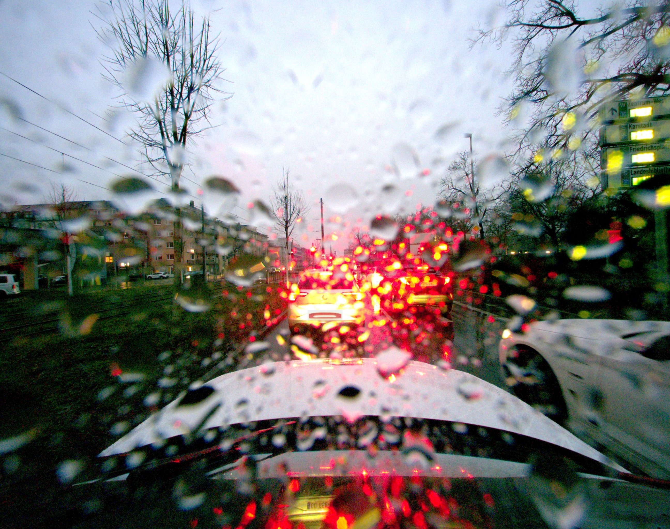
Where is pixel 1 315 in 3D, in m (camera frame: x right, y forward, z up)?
(-12.60, 9.34, -1.94)

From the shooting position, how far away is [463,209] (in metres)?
14.2

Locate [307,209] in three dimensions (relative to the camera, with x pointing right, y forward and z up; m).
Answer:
(-1.88, 14.48, 3.05)

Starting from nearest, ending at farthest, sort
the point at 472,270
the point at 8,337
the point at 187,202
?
the point at 187,202 < the point at 8,337 < the point at 472,270

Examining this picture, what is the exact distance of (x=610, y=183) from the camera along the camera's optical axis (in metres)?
6.35

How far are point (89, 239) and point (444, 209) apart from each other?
44319 mm

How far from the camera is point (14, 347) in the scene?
4.96 m

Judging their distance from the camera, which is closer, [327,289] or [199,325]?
[327,289]

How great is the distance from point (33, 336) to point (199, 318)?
337 cm

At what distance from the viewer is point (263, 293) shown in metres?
13.1

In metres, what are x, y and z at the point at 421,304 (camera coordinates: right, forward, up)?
(2.39, 7.28, -1.19)

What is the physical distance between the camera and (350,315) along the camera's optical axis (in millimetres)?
5235

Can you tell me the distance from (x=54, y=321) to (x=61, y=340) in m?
3.24

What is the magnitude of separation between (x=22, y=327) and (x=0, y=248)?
3728 centimetres

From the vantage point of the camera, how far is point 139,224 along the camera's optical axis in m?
57.2

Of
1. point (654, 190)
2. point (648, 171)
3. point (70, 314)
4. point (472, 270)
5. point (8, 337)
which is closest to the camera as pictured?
point (8, 337)

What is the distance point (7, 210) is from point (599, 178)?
57.3m

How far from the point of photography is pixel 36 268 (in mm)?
28790

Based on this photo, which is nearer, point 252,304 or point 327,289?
point 327,289

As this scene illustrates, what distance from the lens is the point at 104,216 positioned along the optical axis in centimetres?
5829

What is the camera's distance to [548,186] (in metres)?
7.15

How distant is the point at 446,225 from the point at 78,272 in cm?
4359
